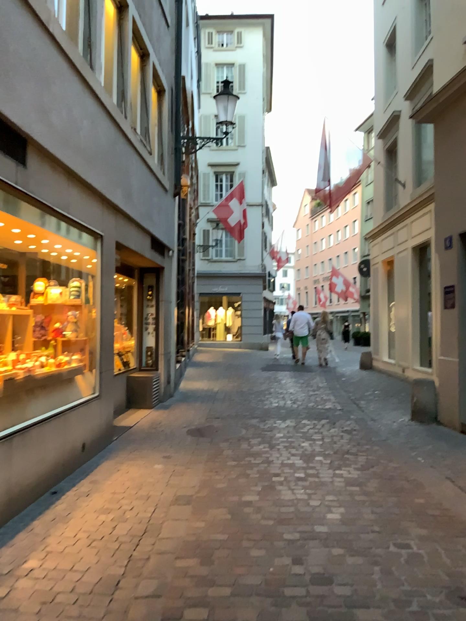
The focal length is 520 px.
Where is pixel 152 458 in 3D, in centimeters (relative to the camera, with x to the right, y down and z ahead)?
(-75, 147, 493)

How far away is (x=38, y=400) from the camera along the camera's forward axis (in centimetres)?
403

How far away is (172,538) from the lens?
3.17m

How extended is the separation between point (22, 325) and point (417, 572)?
3470mm

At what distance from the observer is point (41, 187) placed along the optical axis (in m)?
3.79

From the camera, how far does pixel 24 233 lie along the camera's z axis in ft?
14.3

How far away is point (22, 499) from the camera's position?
3.60 metres

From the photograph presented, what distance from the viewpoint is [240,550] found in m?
3.00

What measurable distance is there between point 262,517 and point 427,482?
1610 millimetres

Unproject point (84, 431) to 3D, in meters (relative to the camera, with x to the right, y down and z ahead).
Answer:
(-1.40, 1.22, 4.96)

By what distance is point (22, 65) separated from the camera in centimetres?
342

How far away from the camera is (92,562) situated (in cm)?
286

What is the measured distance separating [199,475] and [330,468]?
1166mm

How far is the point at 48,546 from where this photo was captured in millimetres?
3021

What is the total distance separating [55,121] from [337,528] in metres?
3.53

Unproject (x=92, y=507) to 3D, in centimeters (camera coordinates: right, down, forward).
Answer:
(-98, 142, 364)
